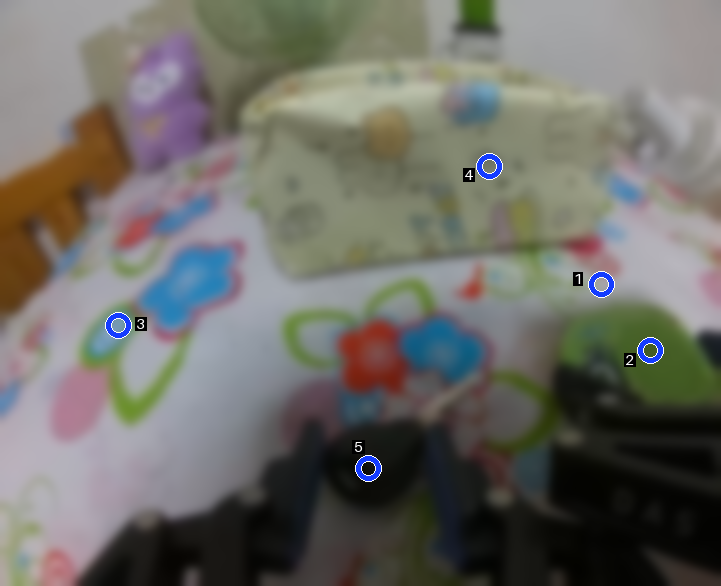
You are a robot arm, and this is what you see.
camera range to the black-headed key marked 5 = 10.9 cm
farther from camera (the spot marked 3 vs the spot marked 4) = the spot marked 3
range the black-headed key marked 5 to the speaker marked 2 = 14.1 cm
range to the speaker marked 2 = 12.5 cm
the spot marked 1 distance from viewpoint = 17.4 cm
